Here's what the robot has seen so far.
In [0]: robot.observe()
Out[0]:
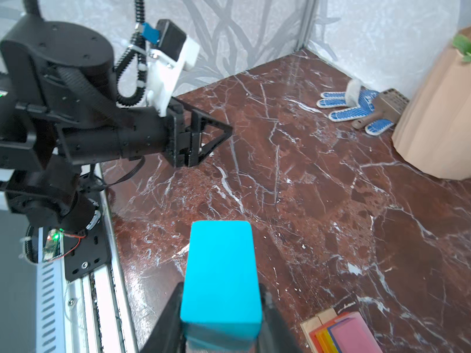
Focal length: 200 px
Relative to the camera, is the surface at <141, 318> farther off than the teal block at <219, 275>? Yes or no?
Yes
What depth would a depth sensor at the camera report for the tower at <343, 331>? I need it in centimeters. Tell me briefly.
The tower at <343, 331> sits about 24.6 centimeters away.
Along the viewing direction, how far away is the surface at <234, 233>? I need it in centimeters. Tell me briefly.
Roughly 9.9 centimeters.
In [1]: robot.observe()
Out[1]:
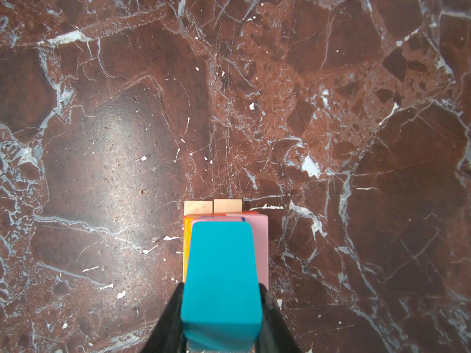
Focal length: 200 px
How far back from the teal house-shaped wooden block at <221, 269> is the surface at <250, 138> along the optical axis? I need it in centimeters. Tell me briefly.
The surface at <250, 138> sits 10.7 centimeters further back.
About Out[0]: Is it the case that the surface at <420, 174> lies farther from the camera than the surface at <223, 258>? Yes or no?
Yes
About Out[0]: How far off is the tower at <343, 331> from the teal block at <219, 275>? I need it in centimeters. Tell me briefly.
My estimate is 24.9 centimeters.
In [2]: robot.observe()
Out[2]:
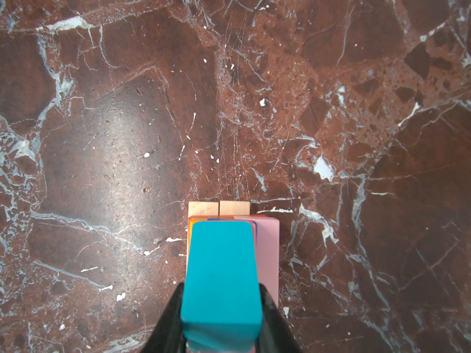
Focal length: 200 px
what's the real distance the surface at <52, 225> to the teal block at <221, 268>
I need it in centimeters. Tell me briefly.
Straight line: 17.4 centimeters.
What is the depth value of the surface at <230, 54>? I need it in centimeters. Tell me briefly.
Estimated at 18.7 centimeters.
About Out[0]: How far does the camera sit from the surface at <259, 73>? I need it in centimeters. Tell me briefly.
I'd say 62.4 centimeters.
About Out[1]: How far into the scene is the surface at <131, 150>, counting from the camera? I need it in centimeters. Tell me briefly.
Roughly 18.3 centimeters from the viewpoint.
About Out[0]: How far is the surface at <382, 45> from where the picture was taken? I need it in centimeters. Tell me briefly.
55.2 centimeters.
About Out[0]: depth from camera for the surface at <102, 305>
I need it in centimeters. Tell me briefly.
It's 29.2 centimeters away.
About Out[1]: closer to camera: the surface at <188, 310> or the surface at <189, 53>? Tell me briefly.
The surface at <188, 310> is in front.
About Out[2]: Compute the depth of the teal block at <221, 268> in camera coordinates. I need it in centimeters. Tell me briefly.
Maybe 8.7 centimeters.
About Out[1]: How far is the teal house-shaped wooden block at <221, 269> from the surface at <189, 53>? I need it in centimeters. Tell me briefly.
19.3 centimeters or so.
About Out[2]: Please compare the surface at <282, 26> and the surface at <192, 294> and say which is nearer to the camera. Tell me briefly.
That's the surface at <192, 294>.
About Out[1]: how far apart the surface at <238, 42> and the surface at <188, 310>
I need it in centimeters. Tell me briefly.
About 21.7 centimeters, straight-line.
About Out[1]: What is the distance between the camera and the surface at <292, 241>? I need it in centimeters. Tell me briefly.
Looks like 18.8 centimeters.
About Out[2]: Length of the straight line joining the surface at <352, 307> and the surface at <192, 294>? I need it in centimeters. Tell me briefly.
Straight line: 16.5 centimeters.
